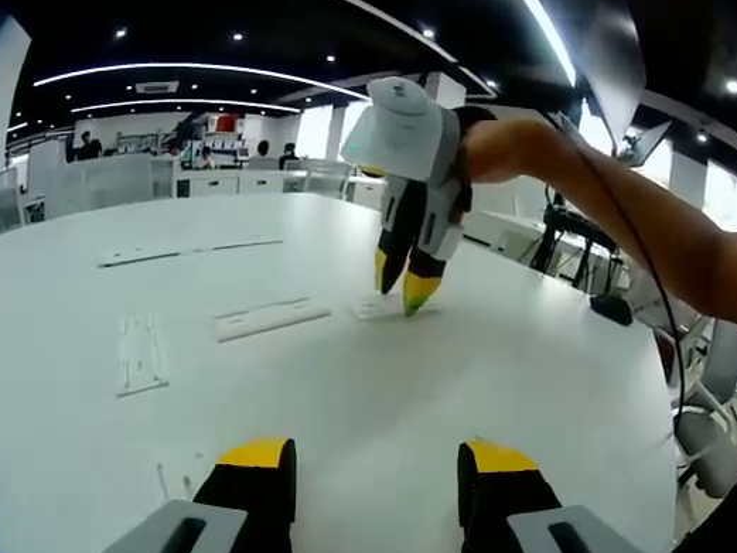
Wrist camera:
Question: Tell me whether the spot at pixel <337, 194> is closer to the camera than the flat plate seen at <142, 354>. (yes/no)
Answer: no

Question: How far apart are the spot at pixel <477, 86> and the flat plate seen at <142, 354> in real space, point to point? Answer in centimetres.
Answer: Best guess: 508 cm.

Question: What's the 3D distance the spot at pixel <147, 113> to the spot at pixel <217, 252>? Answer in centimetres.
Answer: Somewhere around 712 cm.

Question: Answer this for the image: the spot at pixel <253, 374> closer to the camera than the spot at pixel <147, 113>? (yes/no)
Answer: yes

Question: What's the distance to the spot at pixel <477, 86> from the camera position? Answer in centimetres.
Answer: About 378 cm.

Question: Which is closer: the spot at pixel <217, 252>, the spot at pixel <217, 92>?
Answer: It's the spot at pixel <217, 252>.

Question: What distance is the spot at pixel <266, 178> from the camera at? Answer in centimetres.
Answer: Close to 233 cm.

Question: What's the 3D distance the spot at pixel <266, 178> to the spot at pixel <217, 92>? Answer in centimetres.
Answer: roughly 472 cm

